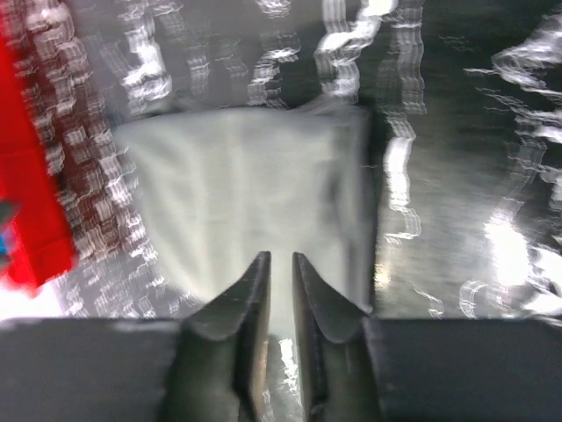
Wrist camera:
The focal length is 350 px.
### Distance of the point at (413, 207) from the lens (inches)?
8.9 in

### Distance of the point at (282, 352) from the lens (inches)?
14.0 in

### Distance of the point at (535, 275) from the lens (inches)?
7.8 in

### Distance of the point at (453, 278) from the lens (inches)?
8.9 in

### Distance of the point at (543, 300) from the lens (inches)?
7.9 in

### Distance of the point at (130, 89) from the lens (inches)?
13.7 in

